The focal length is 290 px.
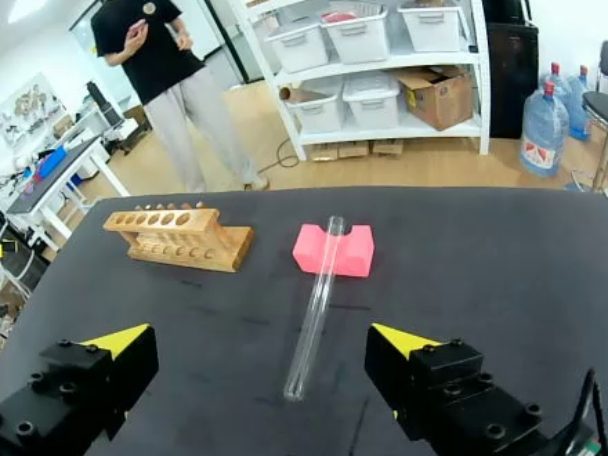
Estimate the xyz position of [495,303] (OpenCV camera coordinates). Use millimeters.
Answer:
(197, 75, 244)

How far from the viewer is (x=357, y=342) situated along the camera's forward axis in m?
0.268

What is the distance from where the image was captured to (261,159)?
2.043 m

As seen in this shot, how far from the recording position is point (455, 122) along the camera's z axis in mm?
1368

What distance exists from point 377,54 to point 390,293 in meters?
1.261

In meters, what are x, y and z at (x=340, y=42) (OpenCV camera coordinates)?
(0.193, -0.854, 1.148)

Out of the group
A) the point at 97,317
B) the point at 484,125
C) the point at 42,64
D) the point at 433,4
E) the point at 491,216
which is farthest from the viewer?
the point at 42,64

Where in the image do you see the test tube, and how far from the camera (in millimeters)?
[315, 303], 296 millimeters

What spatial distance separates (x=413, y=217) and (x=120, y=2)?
4.744 feet

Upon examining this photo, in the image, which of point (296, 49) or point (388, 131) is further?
point (388, 131)

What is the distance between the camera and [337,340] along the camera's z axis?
0.275m

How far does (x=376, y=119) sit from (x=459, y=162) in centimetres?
51.9

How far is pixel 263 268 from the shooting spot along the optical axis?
36.4 centimetres

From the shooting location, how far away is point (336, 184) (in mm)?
1624

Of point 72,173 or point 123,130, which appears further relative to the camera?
point 123,130

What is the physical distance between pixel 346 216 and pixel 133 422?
1.257 ft

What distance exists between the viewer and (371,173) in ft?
5.215

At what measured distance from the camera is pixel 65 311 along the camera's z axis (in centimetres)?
41.5
